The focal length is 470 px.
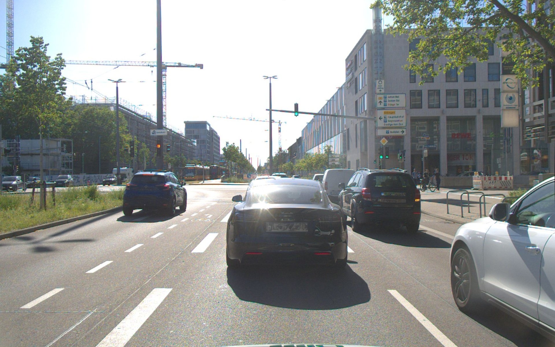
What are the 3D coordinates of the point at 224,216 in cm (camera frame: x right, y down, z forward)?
(-211, 160, 1698)

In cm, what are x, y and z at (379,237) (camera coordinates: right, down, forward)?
(245, 161, 1176)

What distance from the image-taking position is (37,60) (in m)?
16.3

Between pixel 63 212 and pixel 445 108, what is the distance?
60644 millimetres

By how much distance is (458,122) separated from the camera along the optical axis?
69715 mm

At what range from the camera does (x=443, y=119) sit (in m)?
66.5

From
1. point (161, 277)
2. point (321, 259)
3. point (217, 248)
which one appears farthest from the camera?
point (217, 248)

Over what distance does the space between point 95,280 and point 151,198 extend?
971cm

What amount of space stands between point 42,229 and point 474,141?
6739cm

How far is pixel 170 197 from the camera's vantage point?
16463 millimetres

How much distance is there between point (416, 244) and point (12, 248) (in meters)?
8.65

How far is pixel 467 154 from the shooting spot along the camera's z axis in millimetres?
71687

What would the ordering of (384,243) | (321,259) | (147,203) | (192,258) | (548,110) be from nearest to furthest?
1. (321,259)
2. (192,258)
3. (384,243)
4. (147,203)
5. (548,110)

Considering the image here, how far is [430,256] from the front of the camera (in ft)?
29.8

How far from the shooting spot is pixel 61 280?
6.73m

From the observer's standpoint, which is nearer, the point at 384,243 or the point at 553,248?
the point at 553,248

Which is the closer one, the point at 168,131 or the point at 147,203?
the point at 147,203

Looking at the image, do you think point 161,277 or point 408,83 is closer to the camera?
point 161,277

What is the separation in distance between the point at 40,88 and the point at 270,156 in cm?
5160

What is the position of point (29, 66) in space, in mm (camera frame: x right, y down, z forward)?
(-8775, -3465, 16238)

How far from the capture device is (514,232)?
449cm

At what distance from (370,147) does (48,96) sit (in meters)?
54.3

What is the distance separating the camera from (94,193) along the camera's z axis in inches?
830
